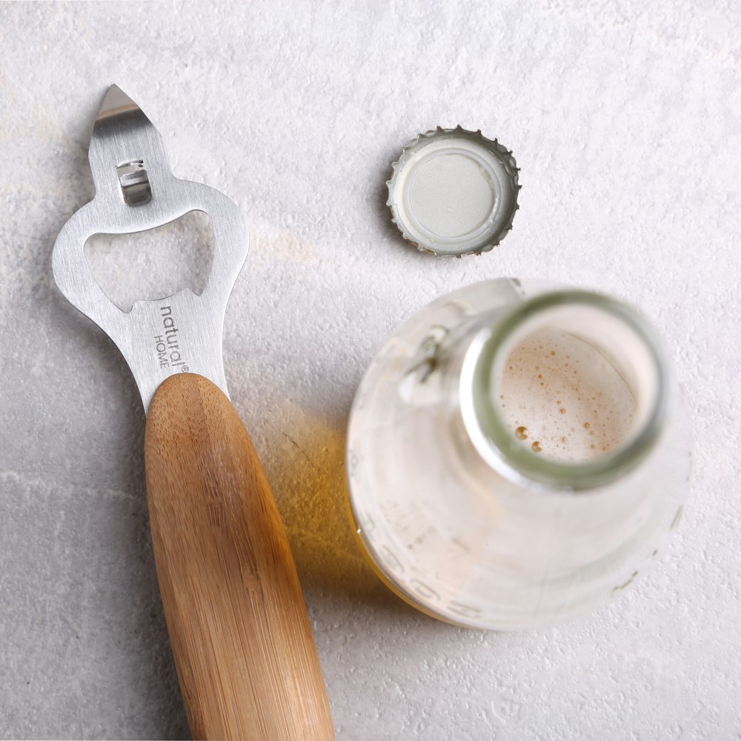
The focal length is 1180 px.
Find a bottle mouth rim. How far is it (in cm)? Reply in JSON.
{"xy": [500, 432], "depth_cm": 17.3}
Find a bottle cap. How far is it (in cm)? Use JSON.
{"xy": [454, 193], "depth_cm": 27.6}
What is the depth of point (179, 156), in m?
0.273
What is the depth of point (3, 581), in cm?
26.5
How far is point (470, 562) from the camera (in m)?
0.197
